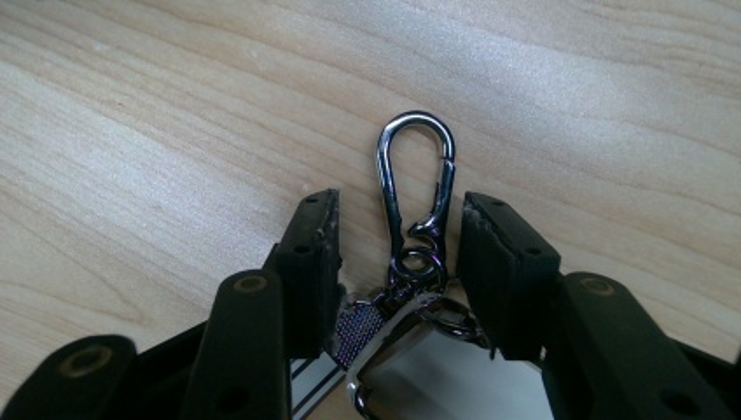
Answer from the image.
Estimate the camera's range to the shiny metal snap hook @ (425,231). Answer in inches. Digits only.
4.2

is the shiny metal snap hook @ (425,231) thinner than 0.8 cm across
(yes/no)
no

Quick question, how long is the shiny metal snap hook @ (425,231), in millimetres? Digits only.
47

